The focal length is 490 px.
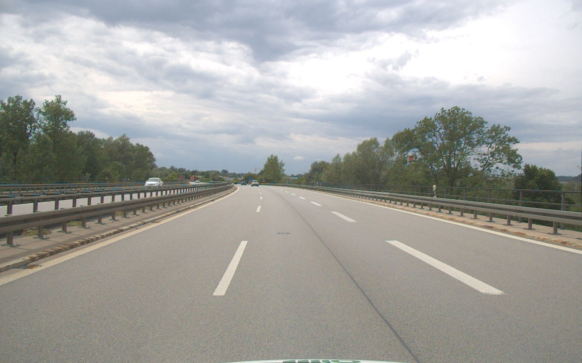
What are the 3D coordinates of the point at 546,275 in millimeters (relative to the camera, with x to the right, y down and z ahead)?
(3925, 1450, 7668)

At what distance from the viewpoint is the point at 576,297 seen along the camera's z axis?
20.6 ft

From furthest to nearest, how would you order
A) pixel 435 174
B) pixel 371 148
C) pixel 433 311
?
pixel 371 148, pixel 435 174, pixel 433 311

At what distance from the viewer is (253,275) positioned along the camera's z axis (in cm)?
772

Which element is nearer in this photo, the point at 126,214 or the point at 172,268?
the point at 172,268

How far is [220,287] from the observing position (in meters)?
6.90

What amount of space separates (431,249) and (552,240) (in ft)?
11.8

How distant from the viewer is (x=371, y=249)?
35.1 ft

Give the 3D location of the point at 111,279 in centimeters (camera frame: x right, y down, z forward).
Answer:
(-280, 147, 746)

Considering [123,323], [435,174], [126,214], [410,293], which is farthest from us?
[435,174]

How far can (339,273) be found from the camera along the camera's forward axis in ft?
25.9

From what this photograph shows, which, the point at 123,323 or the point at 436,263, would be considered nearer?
the point at 123,323

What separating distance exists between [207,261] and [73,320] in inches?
156

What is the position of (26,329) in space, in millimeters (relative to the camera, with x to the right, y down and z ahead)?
(-2733, 1464, 4964)

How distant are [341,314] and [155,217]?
14.8 meters

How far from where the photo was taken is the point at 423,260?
9155 mm

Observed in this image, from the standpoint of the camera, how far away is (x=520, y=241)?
1193cm

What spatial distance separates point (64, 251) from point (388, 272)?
22.3ft

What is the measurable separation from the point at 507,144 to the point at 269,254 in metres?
63.4

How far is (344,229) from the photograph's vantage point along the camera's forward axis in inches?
600

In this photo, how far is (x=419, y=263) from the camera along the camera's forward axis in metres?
8.84

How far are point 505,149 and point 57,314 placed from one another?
62.2 metres
